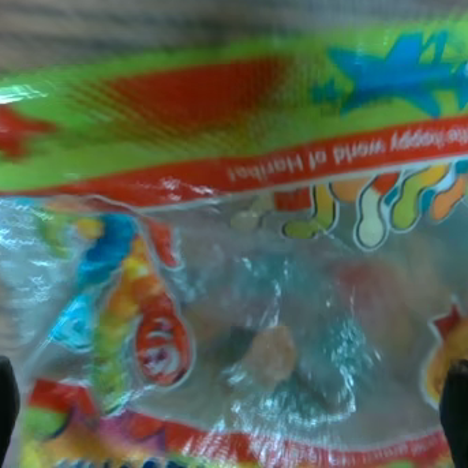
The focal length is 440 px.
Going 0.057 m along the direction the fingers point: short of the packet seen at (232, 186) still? no
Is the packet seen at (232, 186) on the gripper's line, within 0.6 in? no
